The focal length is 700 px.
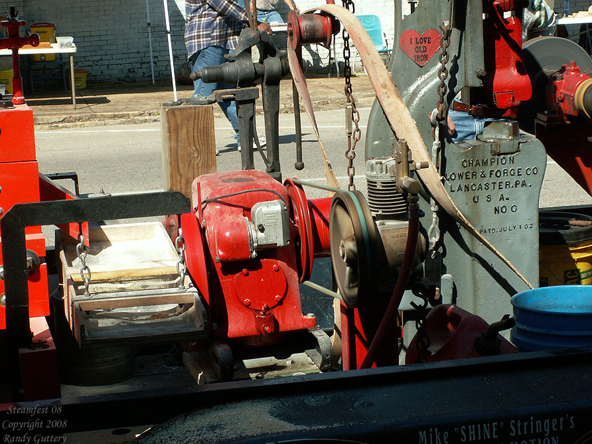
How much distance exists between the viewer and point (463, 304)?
2.98 m

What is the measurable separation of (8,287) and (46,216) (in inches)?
8.6

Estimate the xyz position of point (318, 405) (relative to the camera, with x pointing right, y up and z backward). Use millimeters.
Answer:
(50, -412, -1578)

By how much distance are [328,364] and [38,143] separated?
753cm

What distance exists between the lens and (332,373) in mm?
1670

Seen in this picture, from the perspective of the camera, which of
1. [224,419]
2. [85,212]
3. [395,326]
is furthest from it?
[395,326]

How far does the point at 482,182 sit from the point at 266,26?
1700mm

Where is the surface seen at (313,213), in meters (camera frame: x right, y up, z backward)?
(0.07, 0.03, -2.84)

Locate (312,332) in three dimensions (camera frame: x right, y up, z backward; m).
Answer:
(0.07, -0.47, -2.97)

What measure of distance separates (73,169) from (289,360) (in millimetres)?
5368

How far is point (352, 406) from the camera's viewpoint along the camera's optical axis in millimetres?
1565

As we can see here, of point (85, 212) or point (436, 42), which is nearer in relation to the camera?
point (85, 212)

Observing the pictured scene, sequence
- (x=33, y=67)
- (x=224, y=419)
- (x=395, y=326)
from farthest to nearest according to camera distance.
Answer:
(x=33, y=67), (x=395, y=326), (x=224, y=419)

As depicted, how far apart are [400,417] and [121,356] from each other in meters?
2.01

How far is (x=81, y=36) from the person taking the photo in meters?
14.4

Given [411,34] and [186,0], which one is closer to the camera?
[411,34]

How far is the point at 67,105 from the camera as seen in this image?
12051 mm

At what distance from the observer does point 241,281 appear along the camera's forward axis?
2.75 meters

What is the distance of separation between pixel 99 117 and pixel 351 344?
911 cm

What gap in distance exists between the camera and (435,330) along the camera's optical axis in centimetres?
243

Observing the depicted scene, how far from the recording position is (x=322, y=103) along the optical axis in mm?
11367

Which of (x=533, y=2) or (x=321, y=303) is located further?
(x=533, y=2)

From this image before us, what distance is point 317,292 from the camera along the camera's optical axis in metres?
3.61
